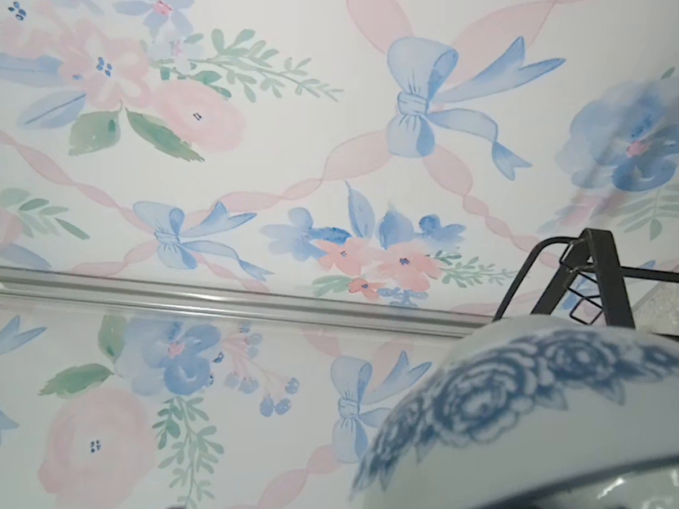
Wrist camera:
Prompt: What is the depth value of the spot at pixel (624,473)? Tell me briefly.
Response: The spot at pixel (624,473) has a depth from the camera of 0.085 m.

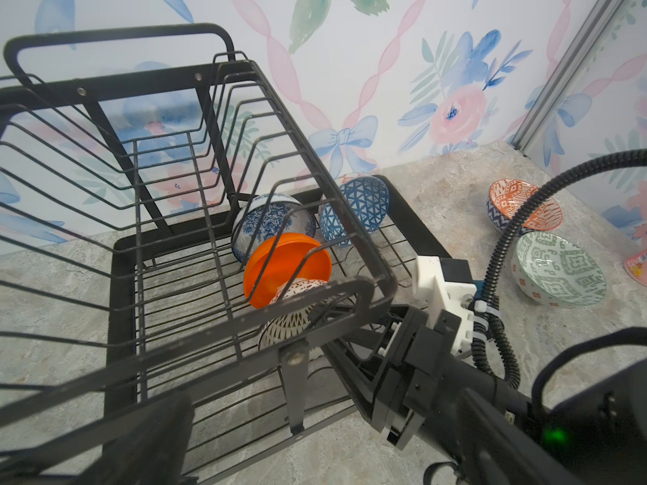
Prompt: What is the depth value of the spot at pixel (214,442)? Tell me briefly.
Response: The spot at pixel (214,442) has a depth from the camera of 0.287 m.

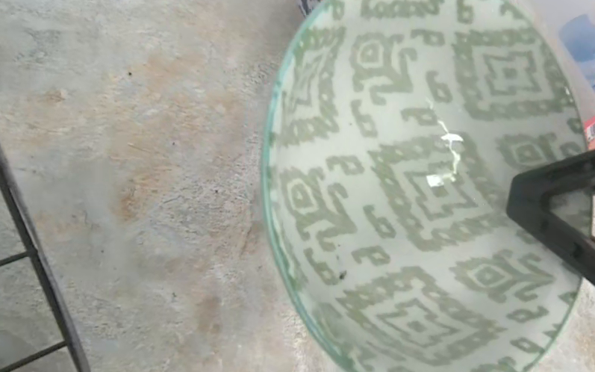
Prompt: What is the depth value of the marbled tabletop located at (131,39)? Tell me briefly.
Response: The marbled tabletop located at (131,39) has a depth from the camera of 0.299 m.

